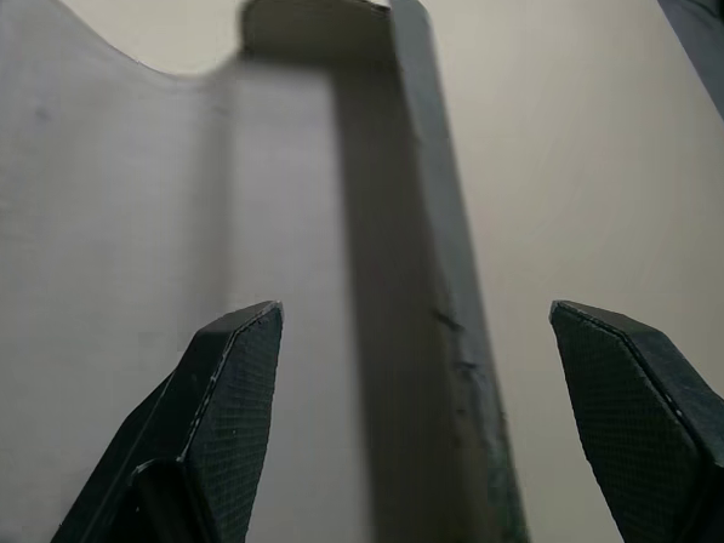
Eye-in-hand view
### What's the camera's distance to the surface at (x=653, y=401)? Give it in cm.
approximately 6.5 centimetres

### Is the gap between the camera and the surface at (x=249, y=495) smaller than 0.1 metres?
yep

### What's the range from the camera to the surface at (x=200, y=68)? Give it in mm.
approximately 162 millimetres

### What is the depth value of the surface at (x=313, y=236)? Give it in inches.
approximately 5.4 inches

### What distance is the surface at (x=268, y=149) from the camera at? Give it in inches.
approximately 5.8 inches

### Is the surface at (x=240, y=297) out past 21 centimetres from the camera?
nope

